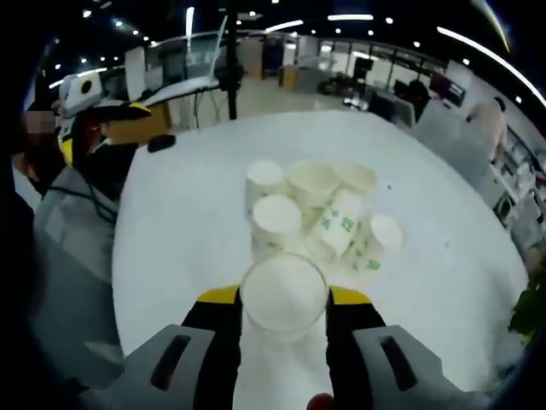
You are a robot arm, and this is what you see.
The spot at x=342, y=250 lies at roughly 21.7 cm from the camera.
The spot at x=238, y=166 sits 38.5 cm from the camera.
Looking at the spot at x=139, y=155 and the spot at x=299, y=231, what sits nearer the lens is the spot at x=299, y=231.
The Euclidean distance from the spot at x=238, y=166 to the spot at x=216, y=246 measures 20.1 cm.
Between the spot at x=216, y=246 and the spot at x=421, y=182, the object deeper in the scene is the spot at x=421, y=182.
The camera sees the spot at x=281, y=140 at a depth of 48.7 cm.
